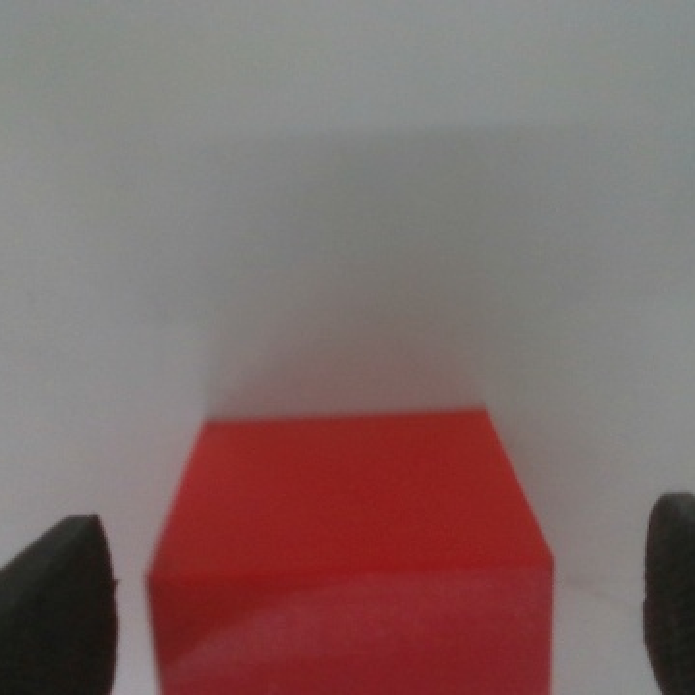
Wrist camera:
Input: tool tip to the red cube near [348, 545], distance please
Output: Roughly 0.9 cm
